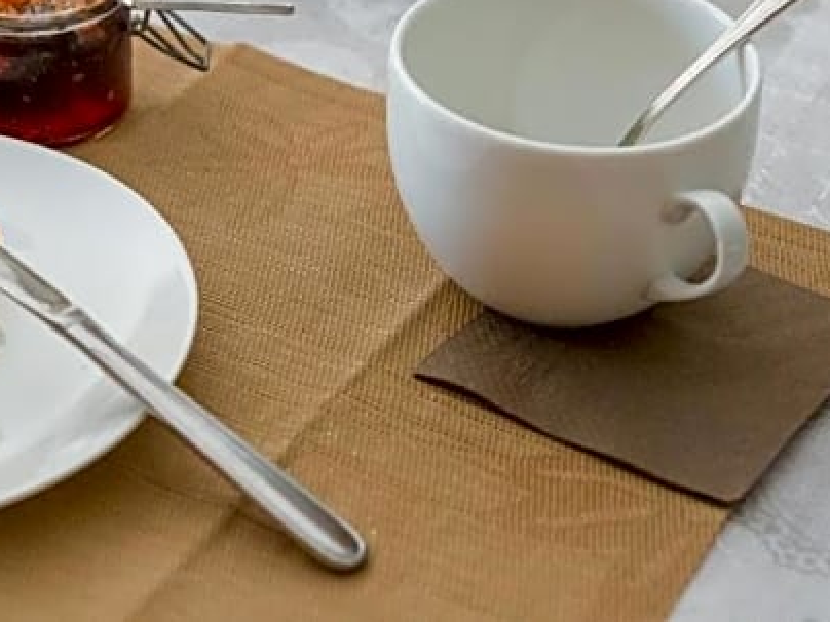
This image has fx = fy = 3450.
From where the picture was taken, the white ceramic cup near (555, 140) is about 102.3cm away.
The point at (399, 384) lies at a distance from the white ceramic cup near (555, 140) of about 11.3cm.
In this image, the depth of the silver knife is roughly 91.0cm.
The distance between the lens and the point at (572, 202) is 92.1cm.
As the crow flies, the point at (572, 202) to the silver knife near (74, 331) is 13.6cm.
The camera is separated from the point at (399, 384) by 94.2cm.
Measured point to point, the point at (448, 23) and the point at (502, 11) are 1.8cm apart.
